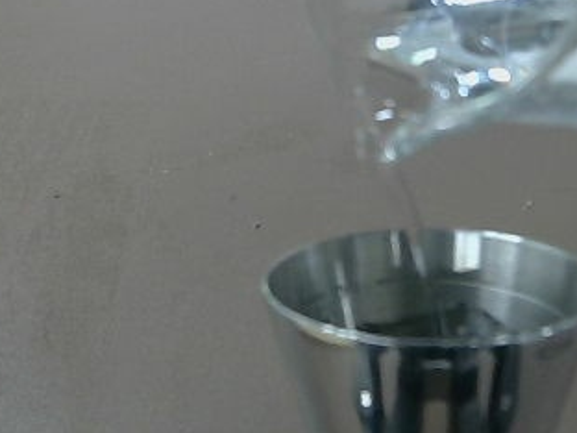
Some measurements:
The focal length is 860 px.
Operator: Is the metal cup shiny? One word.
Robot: Yes
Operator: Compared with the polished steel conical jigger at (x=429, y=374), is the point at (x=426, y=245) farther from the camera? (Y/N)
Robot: Y
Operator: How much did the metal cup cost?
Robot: Can't tell from a photo.
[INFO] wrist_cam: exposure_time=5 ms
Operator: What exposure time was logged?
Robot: The logged exposure time was 5 ms.
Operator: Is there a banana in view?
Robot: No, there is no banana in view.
